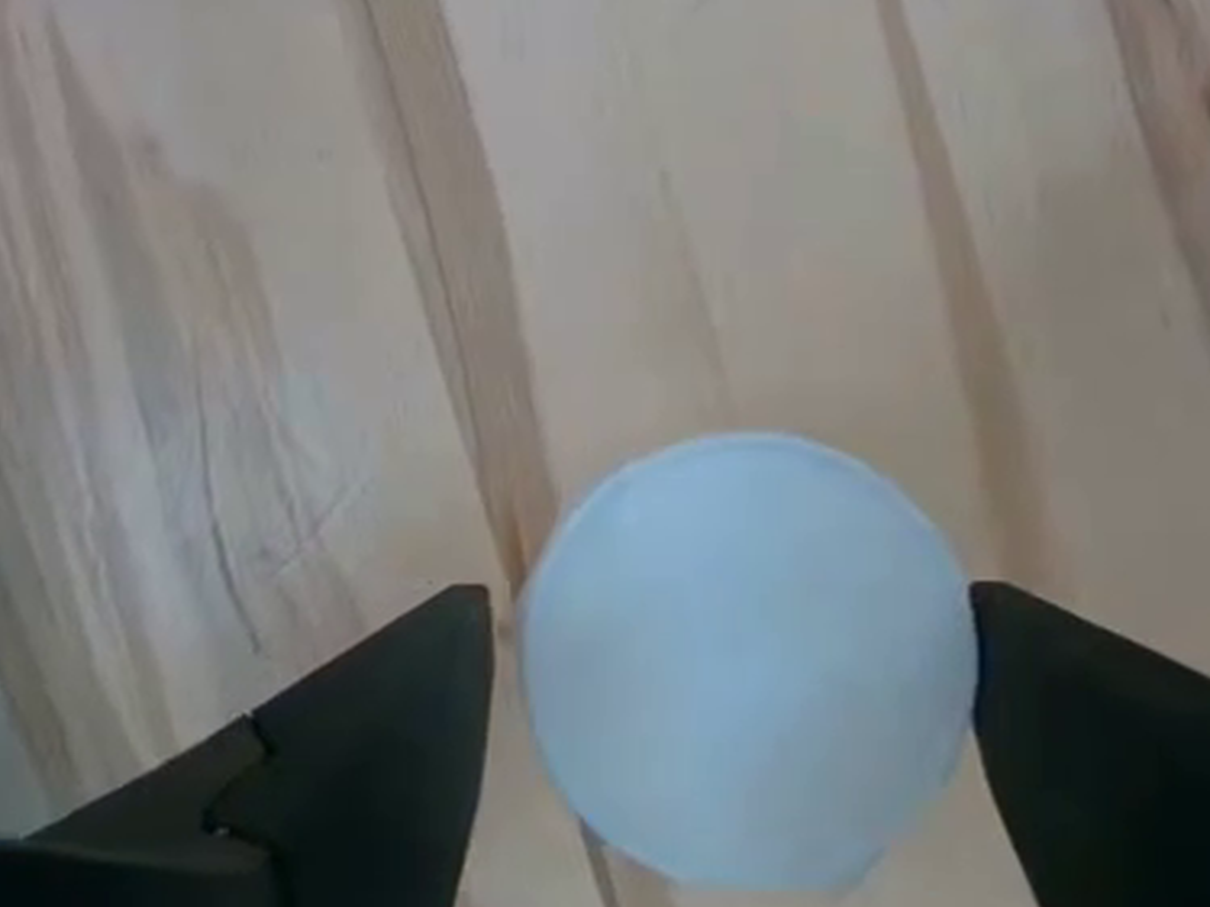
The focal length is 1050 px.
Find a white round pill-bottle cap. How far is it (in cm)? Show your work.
Pixel: (743, 705)
Opposite edges: (750, 434), (750, 889)
Size in the image = 889 - 434 = 455 px
True size ≈ 4.6 cm
Distance from the camera = focal length * true size / size in the image = 1050 * 4.6 / 455 = 10.6 cm
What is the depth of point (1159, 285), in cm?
17.7
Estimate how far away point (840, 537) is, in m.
0.106
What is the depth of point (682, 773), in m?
0.104
